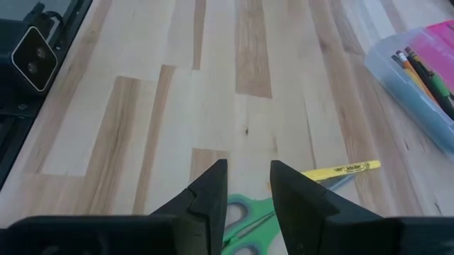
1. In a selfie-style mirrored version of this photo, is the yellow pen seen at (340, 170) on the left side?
yes
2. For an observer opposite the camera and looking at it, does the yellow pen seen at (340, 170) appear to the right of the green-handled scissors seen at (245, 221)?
no
